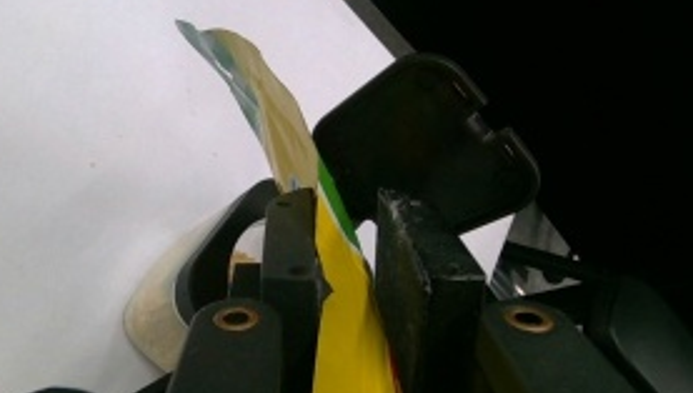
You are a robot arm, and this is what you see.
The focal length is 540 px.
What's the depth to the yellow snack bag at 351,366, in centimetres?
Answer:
About 8.3 cm
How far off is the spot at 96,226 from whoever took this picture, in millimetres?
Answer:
About 251 mm
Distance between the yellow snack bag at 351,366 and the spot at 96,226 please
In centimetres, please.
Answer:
About 20.8 cm
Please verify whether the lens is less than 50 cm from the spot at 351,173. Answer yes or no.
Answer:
Yes
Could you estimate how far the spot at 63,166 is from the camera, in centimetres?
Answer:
About 25.1 cm
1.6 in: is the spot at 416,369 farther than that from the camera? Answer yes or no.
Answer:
Yes
